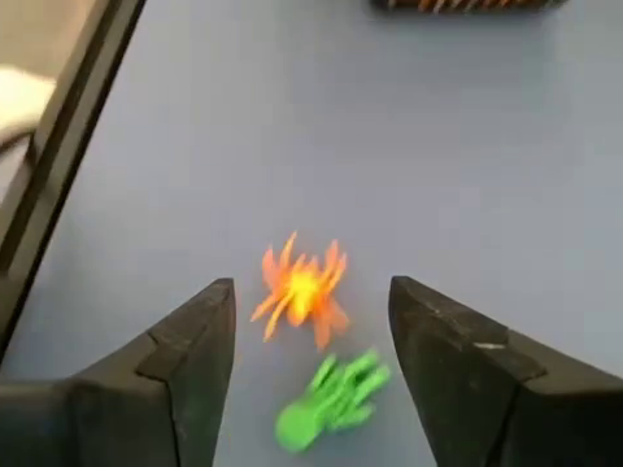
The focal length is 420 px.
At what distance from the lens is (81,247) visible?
0.141 m

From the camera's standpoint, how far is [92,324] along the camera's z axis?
0.432ft

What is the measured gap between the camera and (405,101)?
0.179 meters

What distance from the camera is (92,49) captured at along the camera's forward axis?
17.3 centimetres

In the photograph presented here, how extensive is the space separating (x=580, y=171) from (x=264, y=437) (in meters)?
0.153

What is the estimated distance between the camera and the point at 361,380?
0.417 ft

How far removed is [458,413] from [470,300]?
0.250 feet

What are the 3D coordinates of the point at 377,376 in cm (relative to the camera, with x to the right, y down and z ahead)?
(1.9, 4.2, 12.8)

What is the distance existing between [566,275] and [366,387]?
0.277 feet

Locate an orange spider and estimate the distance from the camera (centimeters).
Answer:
(301,292), 13.8 centimeters

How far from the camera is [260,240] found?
14.9 cm

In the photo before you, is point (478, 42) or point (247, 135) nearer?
point (247, 135)

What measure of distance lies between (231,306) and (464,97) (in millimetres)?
141

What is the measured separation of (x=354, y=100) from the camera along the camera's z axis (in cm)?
17.7

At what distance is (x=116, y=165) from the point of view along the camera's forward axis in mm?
155

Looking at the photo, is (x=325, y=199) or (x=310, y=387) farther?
(x=325, y=199)

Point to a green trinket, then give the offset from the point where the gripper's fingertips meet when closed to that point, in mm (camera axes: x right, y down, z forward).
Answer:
(334, 395), offset (6, 28, 12)

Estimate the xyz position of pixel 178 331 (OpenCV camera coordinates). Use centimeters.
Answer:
(-2.4, 1.7, 7.3)

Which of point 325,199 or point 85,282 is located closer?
point 85,282
